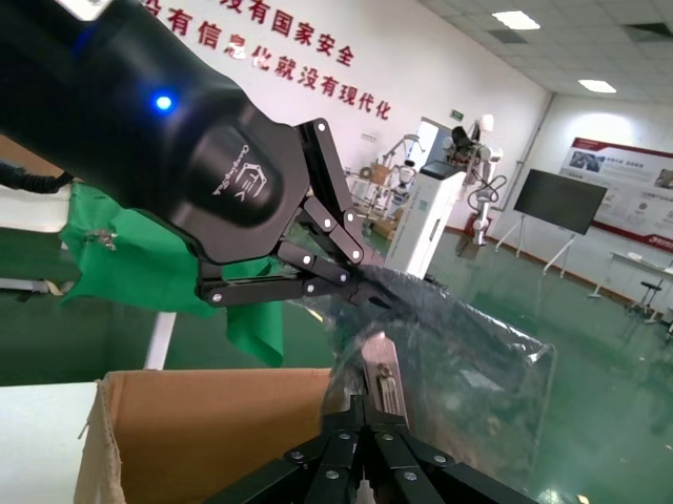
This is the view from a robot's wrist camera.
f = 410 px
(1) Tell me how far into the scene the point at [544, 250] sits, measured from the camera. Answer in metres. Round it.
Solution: Approximately 7.60 m
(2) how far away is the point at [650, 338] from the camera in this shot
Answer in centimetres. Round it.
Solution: Approximately 507 cm
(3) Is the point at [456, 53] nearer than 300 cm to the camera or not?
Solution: No
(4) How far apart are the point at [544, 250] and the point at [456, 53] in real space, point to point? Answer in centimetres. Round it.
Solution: Approximately 391 cm
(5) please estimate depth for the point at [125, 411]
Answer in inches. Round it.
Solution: Approximately 14 in
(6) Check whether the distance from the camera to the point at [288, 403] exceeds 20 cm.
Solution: Yes
